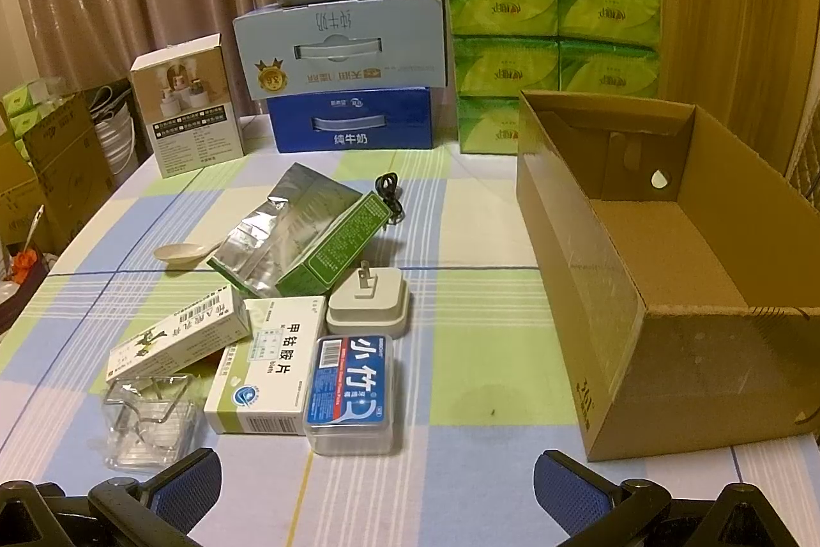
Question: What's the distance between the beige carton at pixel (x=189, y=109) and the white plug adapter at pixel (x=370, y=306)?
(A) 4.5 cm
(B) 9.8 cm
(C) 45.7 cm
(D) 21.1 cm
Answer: C

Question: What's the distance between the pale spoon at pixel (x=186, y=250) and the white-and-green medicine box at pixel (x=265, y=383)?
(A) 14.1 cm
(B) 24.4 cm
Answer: B

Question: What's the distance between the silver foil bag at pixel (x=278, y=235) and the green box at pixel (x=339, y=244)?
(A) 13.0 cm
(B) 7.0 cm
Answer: B

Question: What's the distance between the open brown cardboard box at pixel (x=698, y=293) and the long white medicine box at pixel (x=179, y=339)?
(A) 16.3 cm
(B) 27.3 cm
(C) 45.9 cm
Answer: C

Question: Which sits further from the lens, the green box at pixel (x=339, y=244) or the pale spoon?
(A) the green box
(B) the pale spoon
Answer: B

